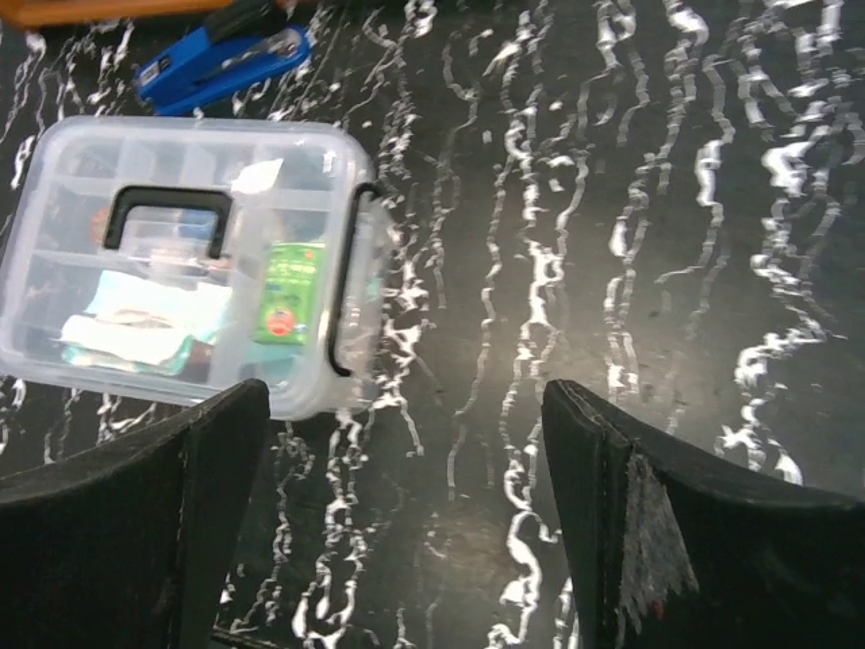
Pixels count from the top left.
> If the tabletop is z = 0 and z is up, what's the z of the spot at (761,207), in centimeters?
around 0.0 cm
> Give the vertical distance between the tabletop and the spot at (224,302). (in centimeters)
around 12.3 cm
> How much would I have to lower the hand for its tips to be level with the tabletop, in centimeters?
around 24.7 cm
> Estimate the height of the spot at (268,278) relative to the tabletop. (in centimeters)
around 12.7 cm
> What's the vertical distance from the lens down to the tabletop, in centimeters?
around 39.3 cm
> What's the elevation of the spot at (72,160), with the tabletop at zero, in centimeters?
around 12.7 cm
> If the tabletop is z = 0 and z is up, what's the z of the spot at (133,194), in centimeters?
around 13.2 cm
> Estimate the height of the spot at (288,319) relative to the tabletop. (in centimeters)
around 12.8 cm
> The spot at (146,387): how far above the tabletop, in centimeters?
around 12.1 cm
